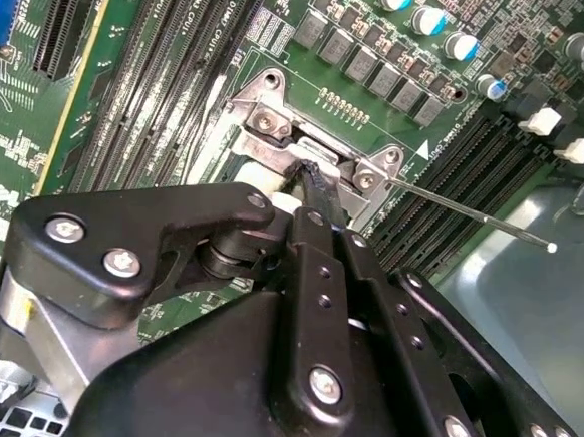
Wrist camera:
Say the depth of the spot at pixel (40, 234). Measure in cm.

Roughly 6.8 centimeters from the viewpoint.

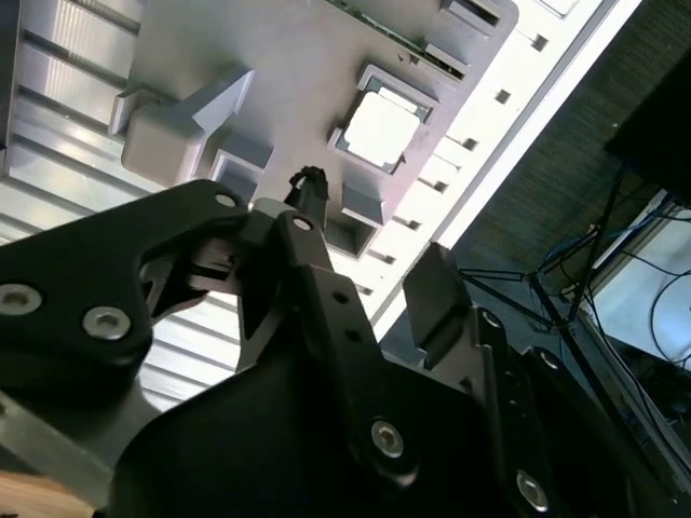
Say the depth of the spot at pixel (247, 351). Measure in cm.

Roughly 10.5 centimeters from the viewpoint.

